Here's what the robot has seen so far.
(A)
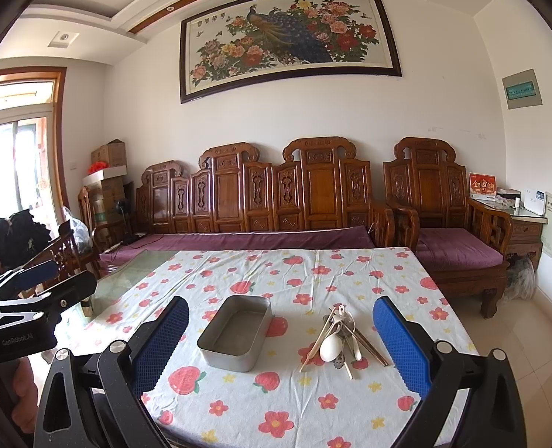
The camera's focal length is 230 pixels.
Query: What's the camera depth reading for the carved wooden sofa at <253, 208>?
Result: Approx. 166 cm.
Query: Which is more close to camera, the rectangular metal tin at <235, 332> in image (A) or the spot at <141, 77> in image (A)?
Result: The rectangular metal tin at <235, 332> in image (A).
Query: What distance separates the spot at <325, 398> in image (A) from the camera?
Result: Approx. 30 cm.
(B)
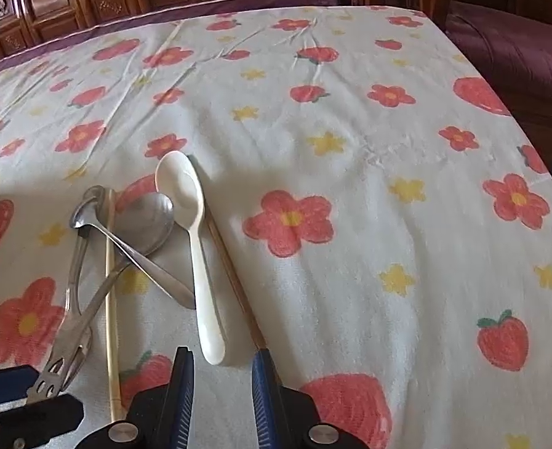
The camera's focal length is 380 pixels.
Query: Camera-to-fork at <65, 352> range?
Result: Approx. 18 cm.
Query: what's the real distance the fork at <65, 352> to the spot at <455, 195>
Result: Approx. 26 cm.
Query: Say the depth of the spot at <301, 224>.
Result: Approx. 23 cm.
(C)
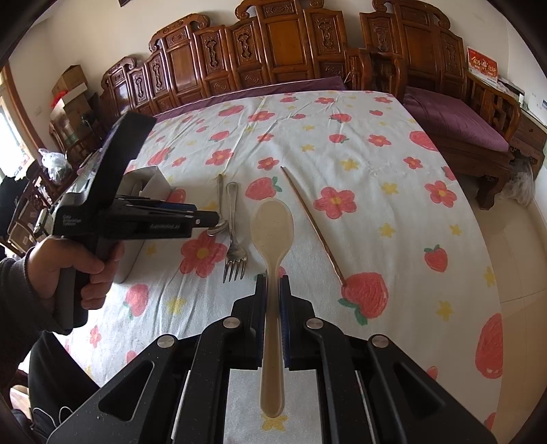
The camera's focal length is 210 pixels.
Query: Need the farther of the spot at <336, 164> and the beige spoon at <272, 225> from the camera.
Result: The spot at <336, 164>.
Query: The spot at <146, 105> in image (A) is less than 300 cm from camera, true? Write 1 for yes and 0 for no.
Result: 1
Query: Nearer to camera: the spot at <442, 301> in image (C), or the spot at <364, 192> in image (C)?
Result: The spot at <442, 301> in image (C).
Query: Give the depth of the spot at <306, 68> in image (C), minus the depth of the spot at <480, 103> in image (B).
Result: 60 cm.
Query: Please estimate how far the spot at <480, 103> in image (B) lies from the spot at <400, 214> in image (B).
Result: Approx. 19 cm.
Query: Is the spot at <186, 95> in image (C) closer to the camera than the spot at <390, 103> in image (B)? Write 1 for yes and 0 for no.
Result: 0
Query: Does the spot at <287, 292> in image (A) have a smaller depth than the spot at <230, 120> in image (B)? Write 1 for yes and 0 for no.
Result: 0
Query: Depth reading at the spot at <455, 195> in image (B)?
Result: Approx. 24 cm.
